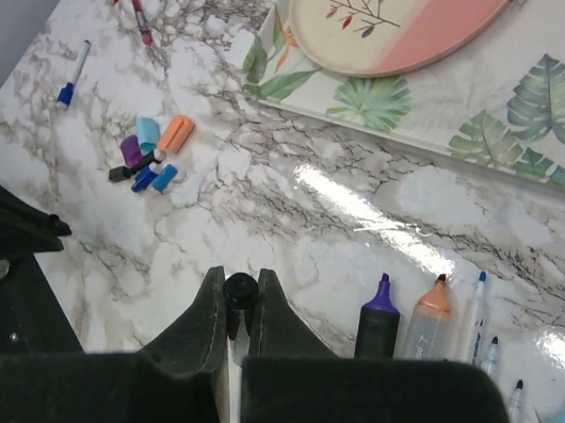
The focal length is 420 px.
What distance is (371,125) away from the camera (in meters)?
0.353

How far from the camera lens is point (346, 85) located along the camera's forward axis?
14.80 inches

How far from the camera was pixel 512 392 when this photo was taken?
0.257 meters

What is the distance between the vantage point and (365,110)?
36.0 centimetres

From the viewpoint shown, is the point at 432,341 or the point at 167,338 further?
the point at 432,341

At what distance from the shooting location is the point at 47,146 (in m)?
0.583

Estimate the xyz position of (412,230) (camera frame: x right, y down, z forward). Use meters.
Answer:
(0.096, 0.014, 0.316)

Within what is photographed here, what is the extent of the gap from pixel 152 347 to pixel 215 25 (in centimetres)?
48.2

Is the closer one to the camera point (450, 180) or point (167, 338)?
point (167, 338)

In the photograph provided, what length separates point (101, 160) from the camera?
1.687ft

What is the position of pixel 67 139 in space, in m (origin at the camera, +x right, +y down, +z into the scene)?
(-0.296, -0.100, 0.564)

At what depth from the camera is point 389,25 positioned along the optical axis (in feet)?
1.193

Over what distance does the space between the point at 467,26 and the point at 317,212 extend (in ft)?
0.601

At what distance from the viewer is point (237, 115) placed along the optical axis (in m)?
0.433

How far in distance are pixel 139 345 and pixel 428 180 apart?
0.997ft

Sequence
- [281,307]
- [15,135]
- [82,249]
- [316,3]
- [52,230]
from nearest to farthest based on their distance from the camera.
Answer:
1. [281,307]
2. [52,230]
3. [316,3]
4. [82,249]
5. [15,135]

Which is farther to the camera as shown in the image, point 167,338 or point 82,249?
point 82,249

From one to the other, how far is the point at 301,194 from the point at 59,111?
43.2cm

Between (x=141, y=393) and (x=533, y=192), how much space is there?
0.310 m

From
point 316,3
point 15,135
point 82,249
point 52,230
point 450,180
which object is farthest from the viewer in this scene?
point 15,135

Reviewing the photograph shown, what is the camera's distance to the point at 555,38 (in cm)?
30.6

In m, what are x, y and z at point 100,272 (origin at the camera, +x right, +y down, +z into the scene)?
(-0.203, 0.068, 0.455)
